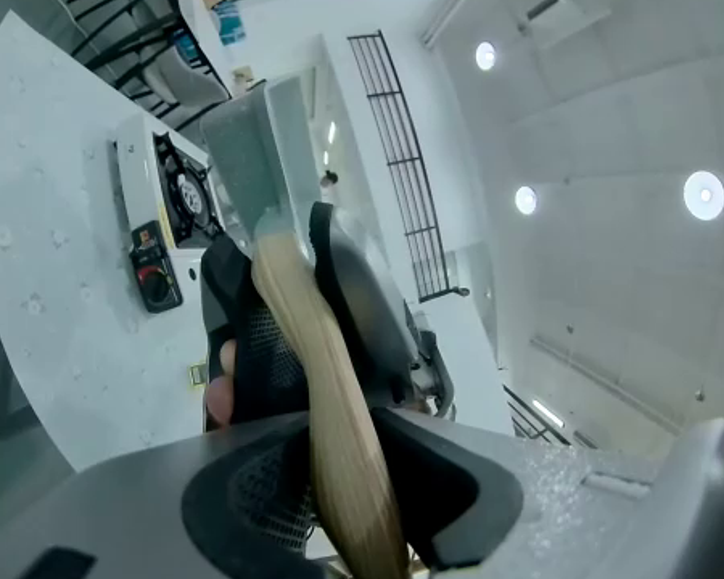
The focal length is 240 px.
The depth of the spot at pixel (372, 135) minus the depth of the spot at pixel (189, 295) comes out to 400 centimetres.
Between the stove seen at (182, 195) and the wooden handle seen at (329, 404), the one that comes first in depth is the wooden handle.
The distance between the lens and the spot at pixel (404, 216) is 503 centimetres.
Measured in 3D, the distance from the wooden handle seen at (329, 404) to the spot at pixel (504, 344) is 708 centimetres.
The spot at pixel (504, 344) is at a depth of 589 centimetres.
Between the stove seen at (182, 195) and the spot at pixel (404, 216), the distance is 501 centimetres.
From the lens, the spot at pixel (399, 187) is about 480 centimetres away.
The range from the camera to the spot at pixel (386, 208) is 484 centimetres.
